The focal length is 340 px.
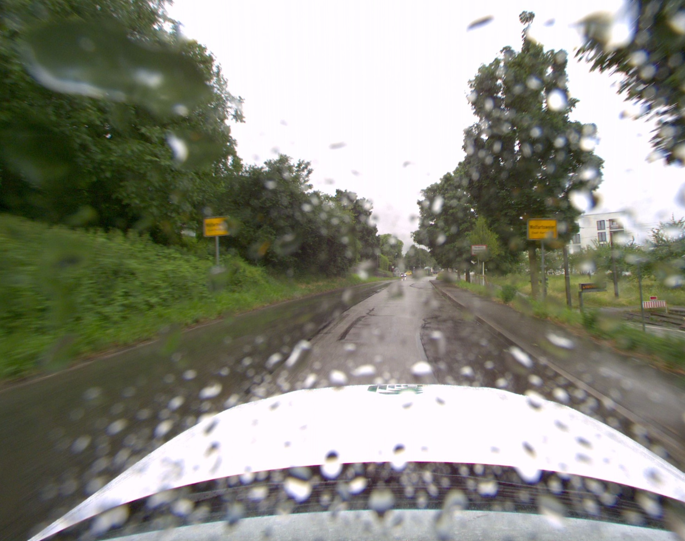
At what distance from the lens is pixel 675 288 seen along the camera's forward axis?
3197 cm

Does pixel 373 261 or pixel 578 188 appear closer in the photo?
pixel 578 188

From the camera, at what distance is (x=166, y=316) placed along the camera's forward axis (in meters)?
8.30

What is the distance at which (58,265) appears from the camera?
22.1 feet

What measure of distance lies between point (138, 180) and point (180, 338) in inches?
312

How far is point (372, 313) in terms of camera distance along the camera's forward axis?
32.5 feet

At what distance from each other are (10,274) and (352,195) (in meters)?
47.5

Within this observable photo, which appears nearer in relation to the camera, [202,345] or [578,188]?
[202,345]

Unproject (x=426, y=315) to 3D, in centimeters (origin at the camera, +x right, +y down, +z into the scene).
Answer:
(235, 123, 910)

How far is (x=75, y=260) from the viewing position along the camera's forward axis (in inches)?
303

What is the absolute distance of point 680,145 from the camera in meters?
3.60

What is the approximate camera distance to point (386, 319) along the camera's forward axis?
28.5 ft

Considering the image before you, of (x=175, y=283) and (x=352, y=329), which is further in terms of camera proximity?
(x=175, y=283)

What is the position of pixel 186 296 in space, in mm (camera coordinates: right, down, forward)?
(-4187, 681, 10047)

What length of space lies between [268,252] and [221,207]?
10.3 feet

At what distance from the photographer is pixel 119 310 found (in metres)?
7.51

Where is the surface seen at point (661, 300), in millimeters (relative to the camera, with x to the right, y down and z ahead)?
(27495, 2654, 25615)

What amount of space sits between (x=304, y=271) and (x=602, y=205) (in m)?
16.7

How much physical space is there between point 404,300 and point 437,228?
18.6m

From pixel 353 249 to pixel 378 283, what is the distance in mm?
17946

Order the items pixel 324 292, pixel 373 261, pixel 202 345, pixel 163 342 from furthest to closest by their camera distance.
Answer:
pixel 373 261 > pixel 324 292 > pixel 202 345 > pixel 163 342

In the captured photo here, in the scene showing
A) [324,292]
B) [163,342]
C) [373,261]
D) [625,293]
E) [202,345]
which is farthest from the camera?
[373,261]

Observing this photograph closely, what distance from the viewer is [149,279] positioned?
921 centimetres
